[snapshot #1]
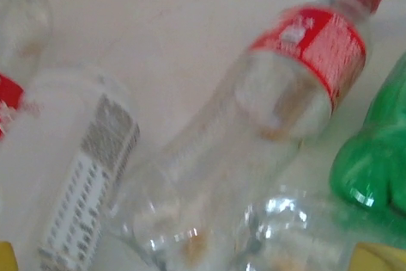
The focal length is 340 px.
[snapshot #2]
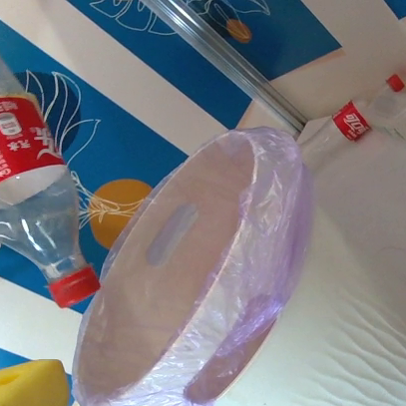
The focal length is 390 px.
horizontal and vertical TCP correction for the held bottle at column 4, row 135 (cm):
13.7 left and 2.5 up
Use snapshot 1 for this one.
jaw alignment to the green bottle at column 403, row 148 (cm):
9.0 right and 0.8 up
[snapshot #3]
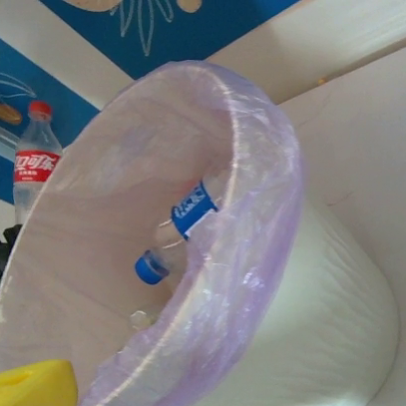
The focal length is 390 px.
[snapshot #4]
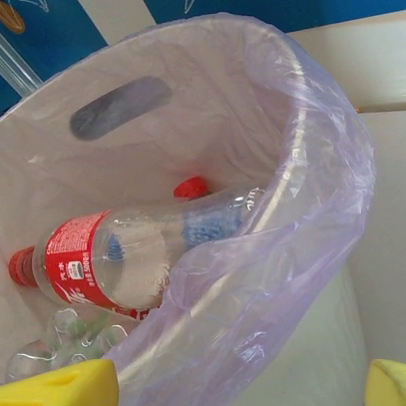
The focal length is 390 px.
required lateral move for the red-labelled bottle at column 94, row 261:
left
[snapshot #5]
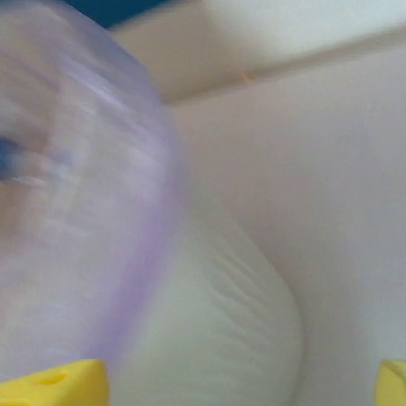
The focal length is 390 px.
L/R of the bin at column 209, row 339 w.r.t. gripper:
left
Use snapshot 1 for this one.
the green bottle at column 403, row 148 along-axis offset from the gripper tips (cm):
5.2
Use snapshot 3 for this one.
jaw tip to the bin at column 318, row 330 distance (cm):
18.3
